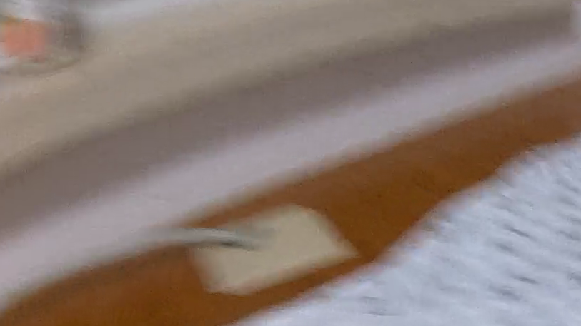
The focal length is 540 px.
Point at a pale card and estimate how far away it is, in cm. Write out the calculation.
Location: (270, 247)
Opposite edges: (200, 273), (334, 226)
Size in pixels = sqrt((334 - 200)^2 + (273 - 226)^2) = 142 px
Real size: about 7.6 cm
Depth = focal length * real size / size in pixels = 540 * 7.6 / 142 = 28.9 cm
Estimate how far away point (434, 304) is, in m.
0.211
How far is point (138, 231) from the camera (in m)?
0.293
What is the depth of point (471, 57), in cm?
39.9
